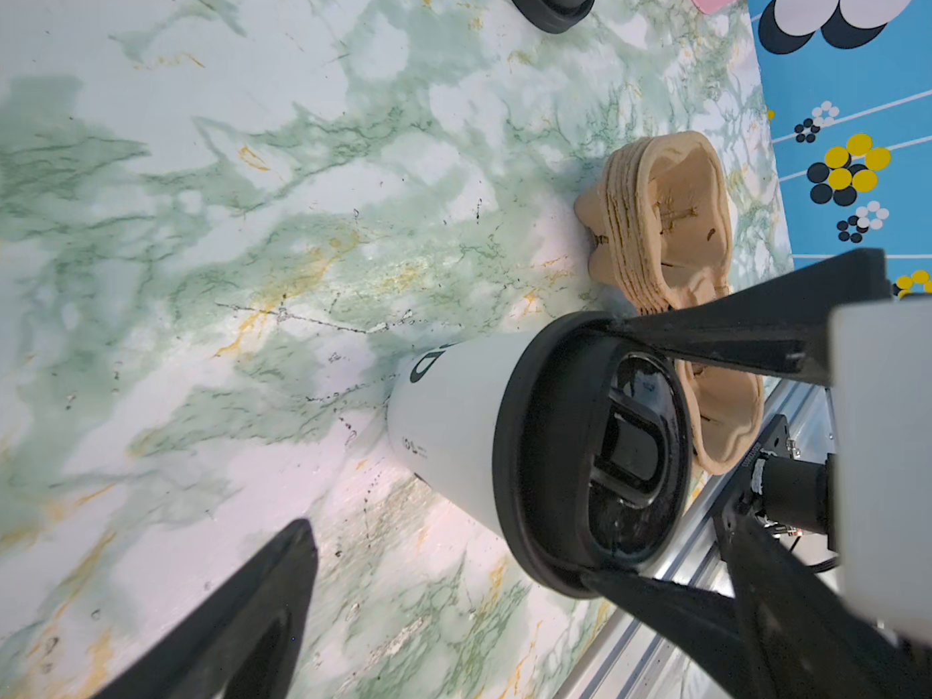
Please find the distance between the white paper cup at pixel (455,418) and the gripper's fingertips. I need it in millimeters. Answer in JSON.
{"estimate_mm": 74}
